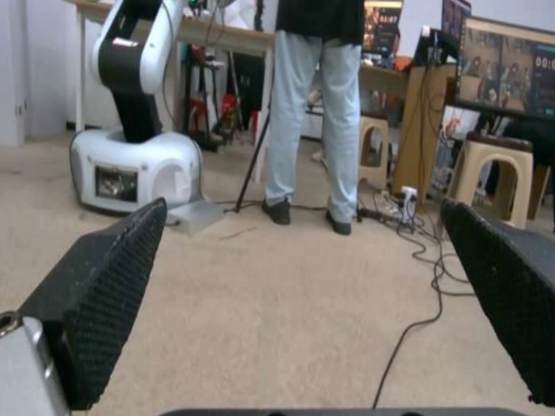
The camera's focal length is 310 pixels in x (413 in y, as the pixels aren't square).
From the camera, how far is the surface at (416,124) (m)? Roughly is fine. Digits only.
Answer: 2.0
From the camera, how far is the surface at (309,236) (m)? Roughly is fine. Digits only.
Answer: 1.4
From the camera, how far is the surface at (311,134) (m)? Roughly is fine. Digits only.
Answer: 3.8
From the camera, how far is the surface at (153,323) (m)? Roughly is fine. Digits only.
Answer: 0.8
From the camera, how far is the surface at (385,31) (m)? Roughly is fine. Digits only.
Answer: 2.6
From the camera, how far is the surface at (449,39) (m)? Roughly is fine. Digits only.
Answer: 1.9
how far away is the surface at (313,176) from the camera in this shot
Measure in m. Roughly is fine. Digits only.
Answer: 2.4
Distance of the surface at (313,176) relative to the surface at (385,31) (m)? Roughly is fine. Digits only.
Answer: 1.2
